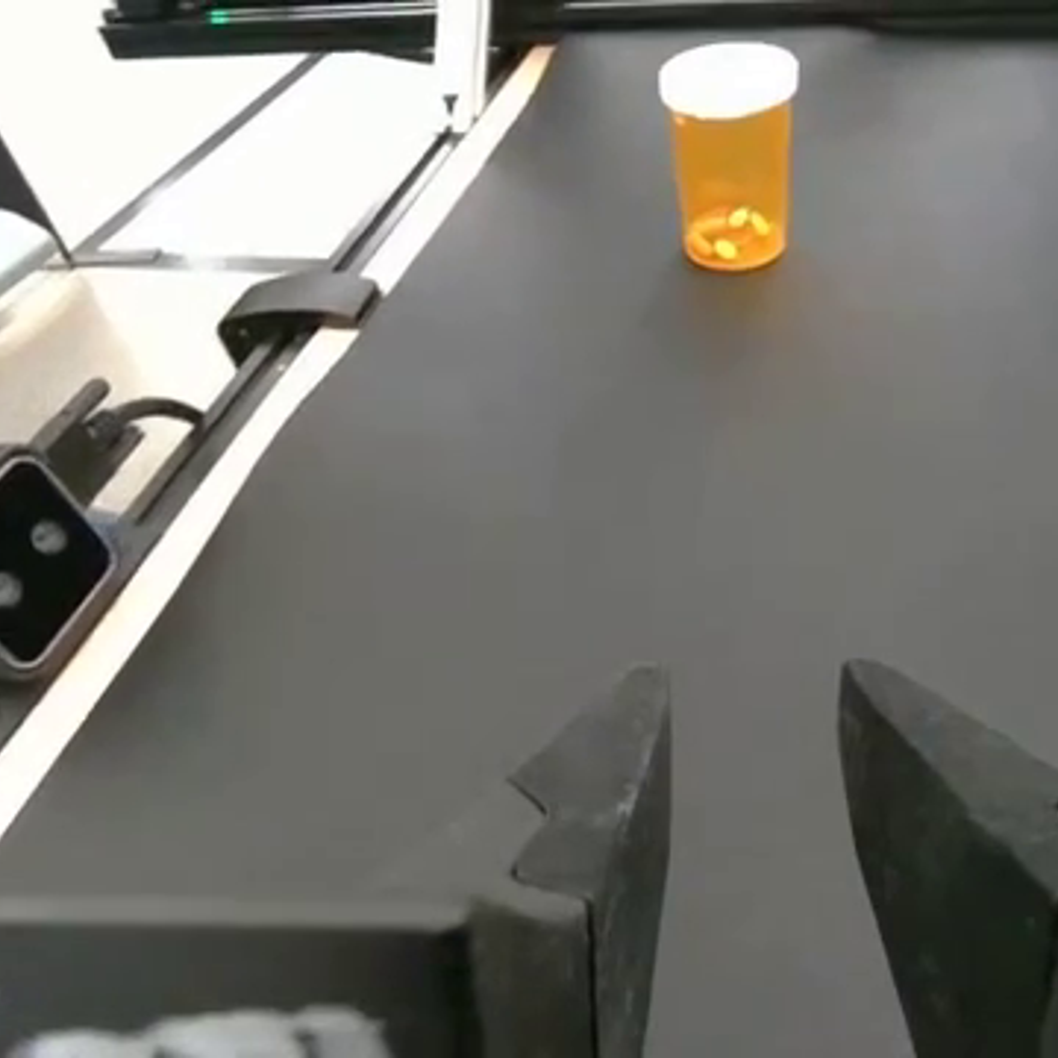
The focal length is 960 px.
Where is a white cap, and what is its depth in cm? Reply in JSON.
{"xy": [733, 77], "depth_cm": 32.0}
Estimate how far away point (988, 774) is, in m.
0.075
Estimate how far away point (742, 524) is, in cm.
26.6
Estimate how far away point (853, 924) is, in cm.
19.0
